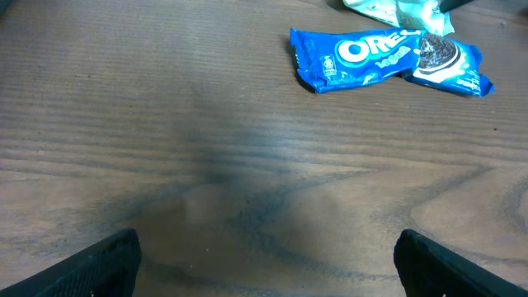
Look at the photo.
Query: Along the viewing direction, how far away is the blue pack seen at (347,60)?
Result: 21.6cm
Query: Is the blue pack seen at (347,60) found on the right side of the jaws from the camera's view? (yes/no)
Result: yes
